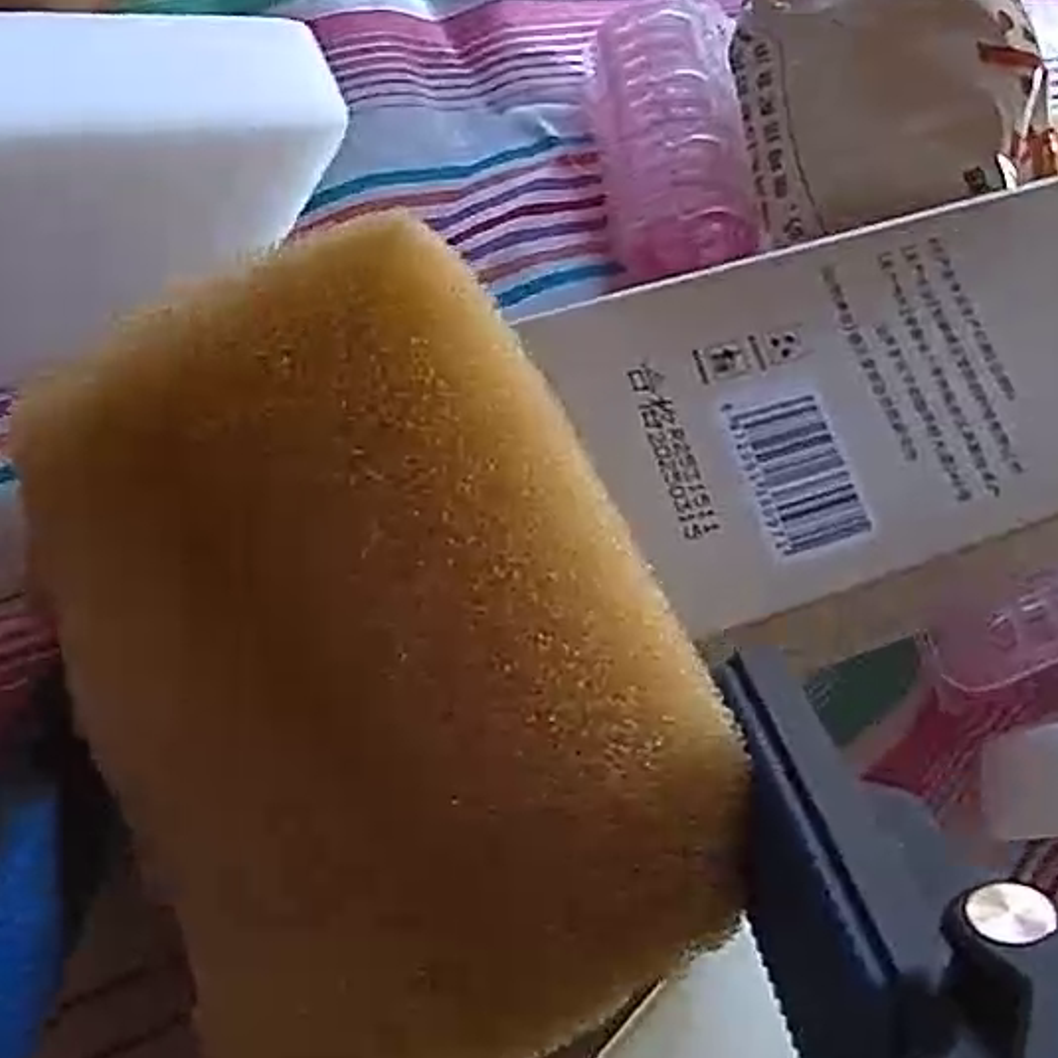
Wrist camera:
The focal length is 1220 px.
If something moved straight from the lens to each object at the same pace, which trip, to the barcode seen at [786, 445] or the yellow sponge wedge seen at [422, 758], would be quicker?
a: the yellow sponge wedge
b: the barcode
a

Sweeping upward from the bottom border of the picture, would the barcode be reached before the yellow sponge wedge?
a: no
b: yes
a

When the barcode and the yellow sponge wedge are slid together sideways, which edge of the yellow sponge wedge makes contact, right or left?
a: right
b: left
a

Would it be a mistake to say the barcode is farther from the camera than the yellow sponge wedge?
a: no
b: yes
a

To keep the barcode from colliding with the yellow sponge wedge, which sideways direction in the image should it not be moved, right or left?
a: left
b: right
a

